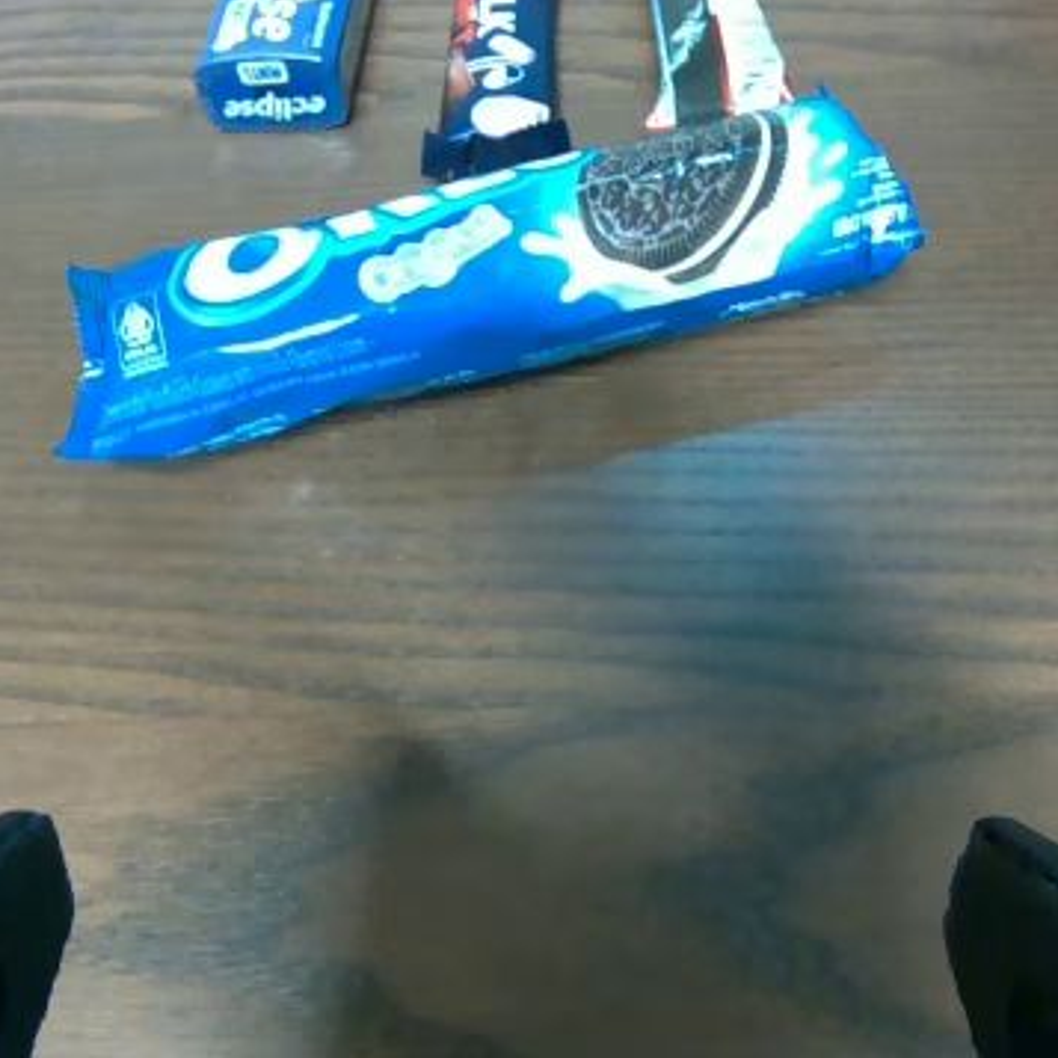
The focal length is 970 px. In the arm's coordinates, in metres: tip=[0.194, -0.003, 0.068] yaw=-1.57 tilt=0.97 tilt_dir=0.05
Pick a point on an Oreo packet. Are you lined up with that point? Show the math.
Oreo packet: at (567, 256)
Going straight down, the gripper lands at: (521, 952)
Error right in the picture: about 0.011 m
Error up in the picture: about 0.125 m
Picture right, in the arm's axes = (cos(yaw), sin(yaw)) = (cos(-1.57), sin(-1.57)) = (0.001, -1.000)
Picture up, in the arm's axes = (-sin(yaw), cos(yaw)) = (1.000, 0.001)
Move = error right * picture right + error up * picture up = 0.011 * (0.001, -1.000) + 0.125 * (1.000, 0.001) = (0.125, -0.011) m
Goal = tip + move = (0.194, -0.003) + (0.125, -0.011) = (0.319, -0.014) m
Distance to move = sqrt(0.125^2 + (-0.011)^2) = 0.125 m
Lined up (within 0.02 m)? 0.125 >= 0.02, so no
